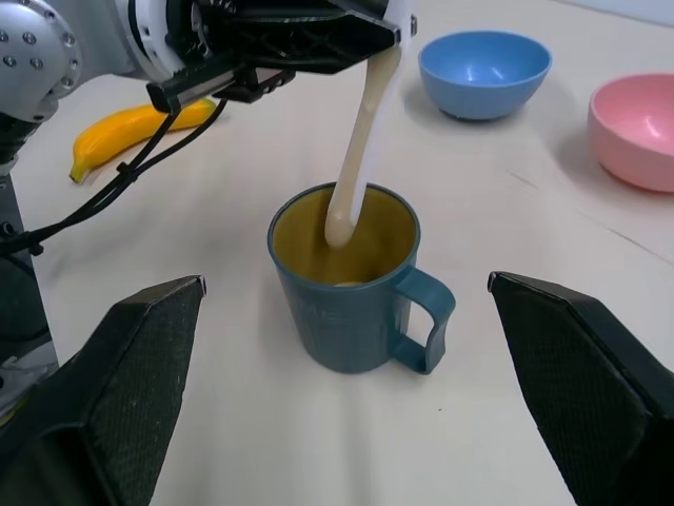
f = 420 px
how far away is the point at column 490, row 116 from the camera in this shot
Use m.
0.409

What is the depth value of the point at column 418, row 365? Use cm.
24.5

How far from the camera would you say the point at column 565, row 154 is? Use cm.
38.4

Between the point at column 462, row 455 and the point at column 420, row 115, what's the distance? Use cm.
35.1

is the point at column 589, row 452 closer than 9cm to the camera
Yep

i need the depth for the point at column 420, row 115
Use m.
0.456

